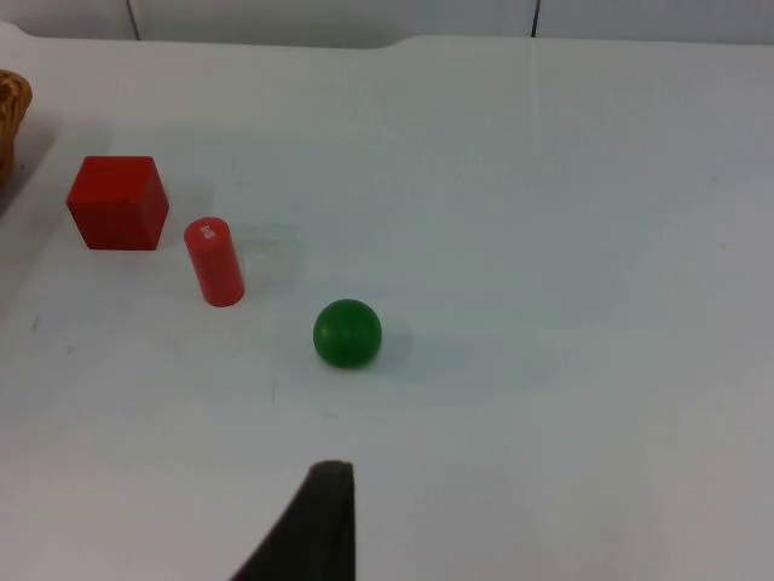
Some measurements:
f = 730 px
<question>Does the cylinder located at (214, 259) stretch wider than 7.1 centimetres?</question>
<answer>no</answer>
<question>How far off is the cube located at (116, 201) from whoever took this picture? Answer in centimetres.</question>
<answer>51.0</answer>
